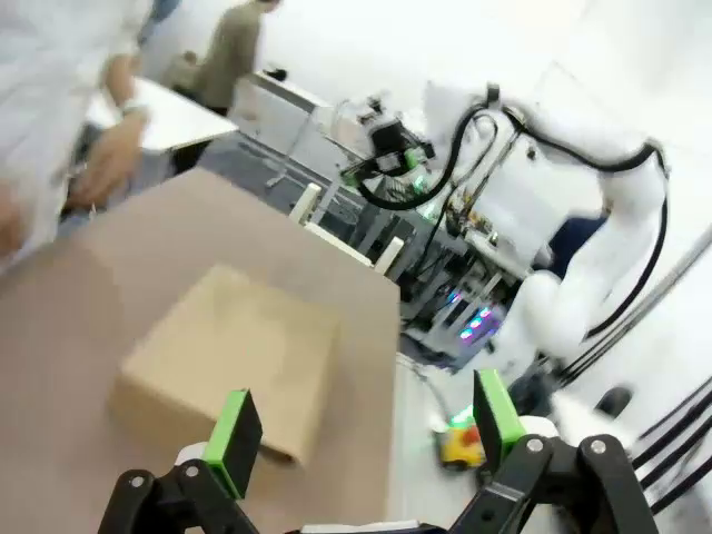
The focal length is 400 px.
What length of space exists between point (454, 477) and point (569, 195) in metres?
3.825

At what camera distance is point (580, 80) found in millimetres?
3408

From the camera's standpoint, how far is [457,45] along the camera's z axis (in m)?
3.461

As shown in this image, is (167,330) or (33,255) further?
(33,255)

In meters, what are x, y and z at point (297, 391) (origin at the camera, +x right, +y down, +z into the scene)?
(-0.064, 0.128, 0.422)

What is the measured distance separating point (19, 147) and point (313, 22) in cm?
389.7

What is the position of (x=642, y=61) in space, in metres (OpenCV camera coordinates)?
(3.097, -2.288, 3.133)

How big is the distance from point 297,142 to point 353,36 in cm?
124.5

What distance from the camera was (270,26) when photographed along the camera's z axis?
11.449 ft

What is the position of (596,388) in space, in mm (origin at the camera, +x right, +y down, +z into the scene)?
(1711, 827, 2436)

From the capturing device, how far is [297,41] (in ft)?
11.667

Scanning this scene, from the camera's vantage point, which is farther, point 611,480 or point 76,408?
point 76,408

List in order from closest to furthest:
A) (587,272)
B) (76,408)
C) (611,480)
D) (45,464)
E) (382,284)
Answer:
(611,480), (45,464), (76,408), (587,272), (382,284)

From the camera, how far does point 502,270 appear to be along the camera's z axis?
102.57 inches

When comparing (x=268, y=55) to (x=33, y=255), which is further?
(x=268, y=55)

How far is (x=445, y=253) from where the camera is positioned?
8.683ft

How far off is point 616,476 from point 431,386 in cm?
95.1

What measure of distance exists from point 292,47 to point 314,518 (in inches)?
162.60

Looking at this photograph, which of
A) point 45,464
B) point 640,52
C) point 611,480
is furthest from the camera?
point 640,52

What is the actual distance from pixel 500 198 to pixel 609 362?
56.80 inches

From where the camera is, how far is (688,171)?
2.504m

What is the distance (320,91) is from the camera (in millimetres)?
3775

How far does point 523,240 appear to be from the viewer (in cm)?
248.4
